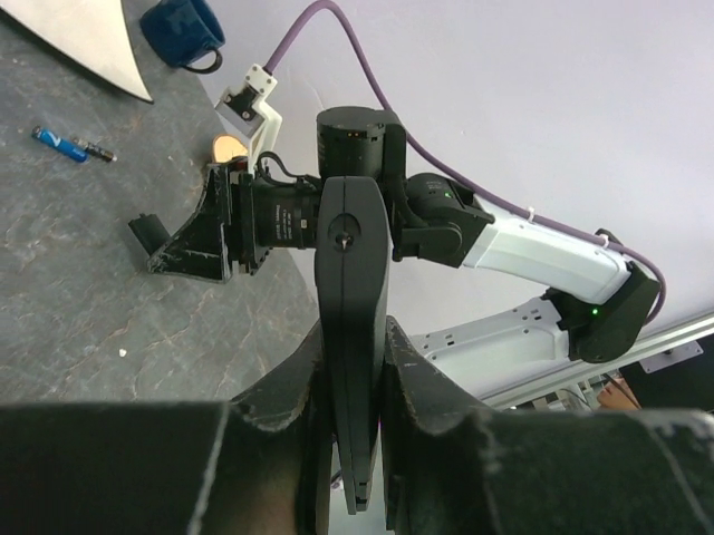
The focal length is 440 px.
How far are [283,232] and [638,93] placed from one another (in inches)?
26.85

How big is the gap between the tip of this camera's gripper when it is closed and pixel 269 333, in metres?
0.459

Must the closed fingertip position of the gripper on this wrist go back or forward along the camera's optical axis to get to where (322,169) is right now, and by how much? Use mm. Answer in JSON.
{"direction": "forward", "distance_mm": 199}

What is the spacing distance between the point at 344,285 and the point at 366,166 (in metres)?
0.267

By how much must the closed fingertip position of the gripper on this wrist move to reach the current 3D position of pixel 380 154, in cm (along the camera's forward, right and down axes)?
(19.0, 1.6, -10.8)

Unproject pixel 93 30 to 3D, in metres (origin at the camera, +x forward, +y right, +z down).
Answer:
(0.474, -0.297, -0.261)

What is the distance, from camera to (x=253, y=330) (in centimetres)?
55.0

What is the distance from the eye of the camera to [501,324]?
504mm

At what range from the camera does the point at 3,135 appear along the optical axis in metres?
0.327

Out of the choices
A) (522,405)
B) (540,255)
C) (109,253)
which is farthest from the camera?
(522,405)

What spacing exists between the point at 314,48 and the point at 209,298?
0.499 meters

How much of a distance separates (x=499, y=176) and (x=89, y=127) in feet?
2.028

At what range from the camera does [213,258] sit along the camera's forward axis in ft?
1.230

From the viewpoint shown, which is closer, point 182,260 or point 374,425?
point 374,425

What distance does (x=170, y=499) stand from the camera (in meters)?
0.029

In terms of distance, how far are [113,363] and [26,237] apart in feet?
0.358

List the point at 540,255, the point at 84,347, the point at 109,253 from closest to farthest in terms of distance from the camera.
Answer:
the point at 84,347, the point at 109,253, the point at 540,255

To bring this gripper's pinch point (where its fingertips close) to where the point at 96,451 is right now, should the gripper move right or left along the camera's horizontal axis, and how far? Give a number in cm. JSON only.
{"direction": "left", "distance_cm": 1.7}

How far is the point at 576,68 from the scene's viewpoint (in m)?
0.721

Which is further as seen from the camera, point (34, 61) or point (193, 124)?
point (193, 124)

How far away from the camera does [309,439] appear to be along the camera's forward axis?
7.0cm

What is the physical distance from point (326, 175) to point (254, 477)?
316 mm

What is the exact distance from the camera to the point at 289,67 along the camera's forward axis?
763 millimetres

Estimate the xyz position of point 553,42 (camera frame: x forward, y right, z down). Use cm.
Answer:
(71.6, 31.4, -37.3)

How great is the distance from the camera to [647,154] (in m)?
0.742

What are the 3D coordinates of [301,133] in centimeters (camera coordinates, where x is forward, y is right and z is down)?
(78.5, -11.2, -24.4)

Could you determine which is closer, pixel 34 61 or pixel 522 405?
pixel 34 61
